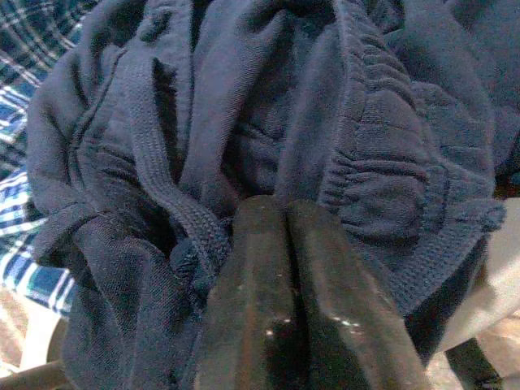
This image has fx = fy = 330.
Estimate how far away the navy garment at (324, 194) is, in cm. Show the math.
True span ≈ 14.6 cm
Opposite edges: (34, 194), (491, 194)
Span in the image = 491 - 34 = 457 px
Distance from the camera = focal length × true span / span in the image = 330 × 14.6 / 457 = 10.5 cm
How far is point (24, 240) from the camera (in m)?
0.132
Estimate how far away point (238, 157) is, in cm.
11.2
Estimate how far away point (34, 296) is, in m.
0.128
